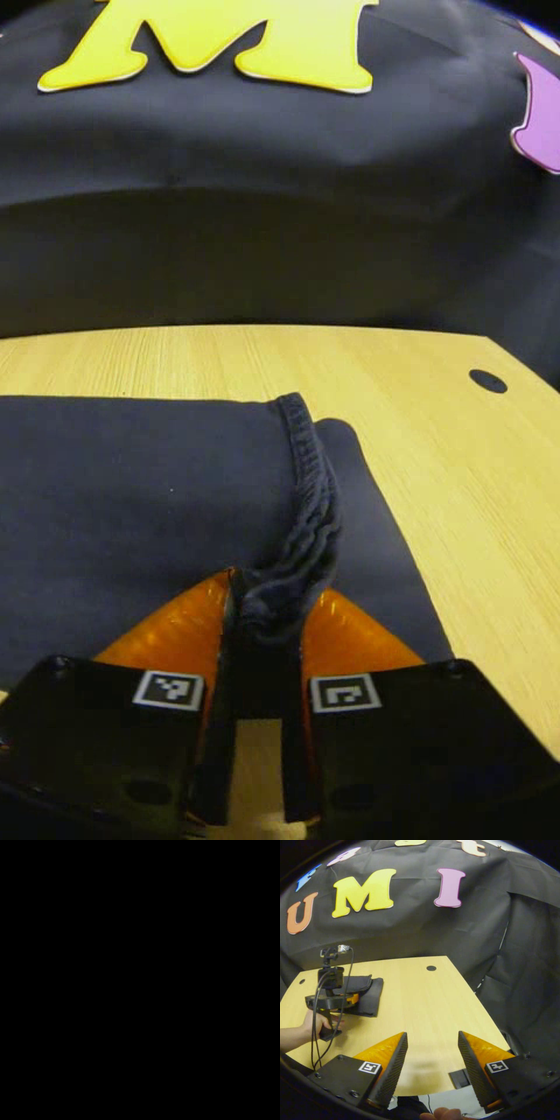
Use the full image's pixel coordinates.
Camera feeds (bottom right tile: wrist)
<question>Please compare the jeans located at x=365, y=995 and the surface at x=511, y=1008 and say which is nearer to the camera.</question>
<answer>the jeans located at x=365, y=995</answer>
<question>Is the surface at x=385, y=1030 more in the foreground than the surface at x=461, y=918?</question>
<answer>yes</answer>
<question>Give me the range from the camera to the surface at x=478, y=989.</question>
<answer>~106.5 centimetres</answer>
<question>distance camera the surface at x=502, y=994</question>
<answer>~89.4 centimetres</answer>
<question>Please tell me the depth of the surface at x=514, y=1047 as seen from the camera.</question>
<answer>~75.7 centimetres</answer>
